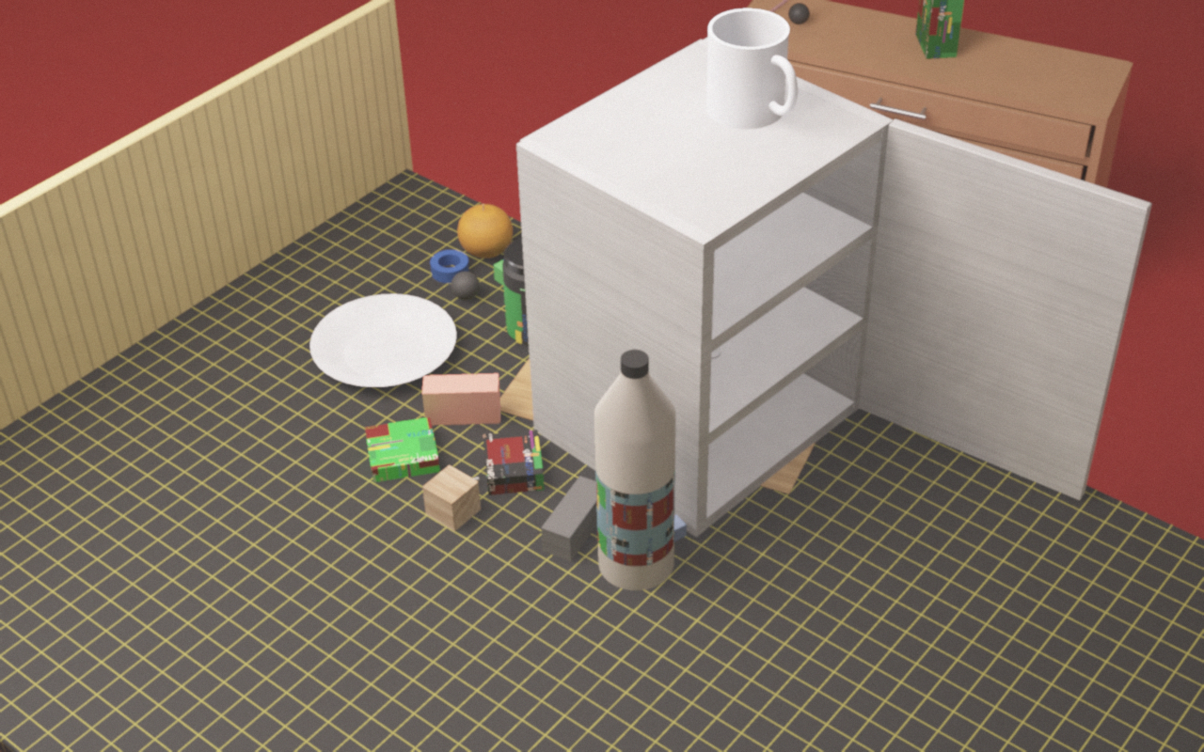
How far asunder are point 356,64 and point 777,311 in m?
0.759

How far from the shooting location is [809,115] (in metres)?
1.914

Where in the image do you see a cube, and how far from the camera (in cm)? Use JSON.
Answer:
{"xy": [451, 498], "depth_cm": 200.0}

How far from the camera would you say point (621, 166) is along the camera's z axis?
1.842 m

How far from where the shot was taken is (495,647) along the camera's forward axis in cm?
188.8

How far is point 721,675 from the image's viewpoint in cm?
185.1

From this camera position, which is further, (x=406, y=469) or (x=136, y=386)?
(x=136, y=386)

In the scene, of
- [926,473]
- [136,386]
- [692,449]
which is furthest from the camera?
[136,386]

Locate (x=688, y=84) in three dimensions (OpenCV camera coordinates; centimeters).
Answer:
(10.0, -33.9, 196.9)

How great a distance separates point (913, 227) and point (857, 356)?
21.7 centimetres

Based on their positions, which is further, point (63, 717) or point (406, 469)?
point (406, 469)

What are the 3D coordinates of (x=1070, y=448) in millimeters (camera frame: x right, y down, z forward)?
(553, 86, 2003)

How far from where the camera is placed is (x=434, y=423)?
216.5 centimetres

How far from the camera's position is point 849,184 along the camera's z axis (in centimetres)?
197.4

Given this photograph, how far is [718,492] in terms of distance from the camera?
2.041m

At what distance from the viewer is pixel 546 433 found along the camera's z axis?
7.020 ft

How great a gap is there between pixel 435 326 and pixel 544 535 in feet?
1.442

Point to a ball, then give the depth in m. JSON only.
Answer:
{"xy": [465, 286], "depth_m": 2.336}

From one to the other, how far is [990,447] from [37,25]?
3.173 metres
